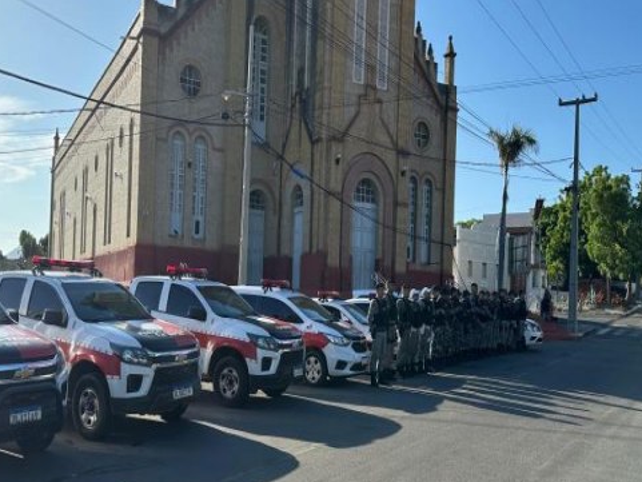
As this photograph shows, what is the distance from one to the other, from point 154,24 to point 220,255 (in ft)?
31.4

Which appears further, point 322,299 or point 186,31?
point 186,31

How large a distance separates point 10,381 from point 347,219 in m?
23.8

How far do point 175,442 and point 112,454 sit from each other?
0.86 m

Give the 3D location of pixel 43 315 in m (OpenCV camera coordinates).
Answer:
(-3.47, 0.93, 8.91)

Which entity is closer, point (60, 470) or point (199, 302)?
point (60, 470)

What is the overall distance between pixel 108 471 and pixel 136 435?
1642 millimetres

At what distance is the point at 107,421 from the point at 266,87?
83.8 ft

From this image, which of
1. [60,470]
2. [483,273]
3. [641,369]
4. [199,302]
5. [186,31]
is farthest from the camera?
[483,273]

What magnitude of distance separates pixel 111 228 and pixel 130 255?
5.05 m

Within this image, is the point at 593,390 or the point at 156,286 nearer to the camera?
the point at 156,286

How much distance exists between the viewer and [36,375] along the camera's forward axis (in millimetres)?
6858

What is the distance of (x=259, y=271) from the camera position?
32.7 m

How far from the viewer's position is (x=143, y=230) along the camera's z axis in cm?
2794

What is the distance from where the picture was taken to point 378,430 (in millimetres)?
9424

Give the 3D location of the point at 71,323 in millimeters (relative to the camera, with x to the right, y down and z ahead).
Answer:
(-3130, 1037, 8957)

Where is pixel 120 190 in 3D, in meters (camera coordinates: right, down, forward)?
(-8.60, -2.18, 30.87)

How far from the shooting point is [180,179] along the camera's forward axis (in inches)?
1163

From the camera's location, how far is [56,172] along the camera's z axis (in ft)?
194

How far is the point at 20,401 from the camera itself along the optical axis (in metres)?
6.65

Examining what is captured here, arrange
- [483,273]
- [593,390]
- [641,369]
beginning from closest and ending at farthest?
[593,390] < [641,369] < [483,273]

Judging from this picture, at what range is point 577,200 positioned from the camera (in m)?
33.9

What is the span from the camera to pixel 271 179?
3193cm
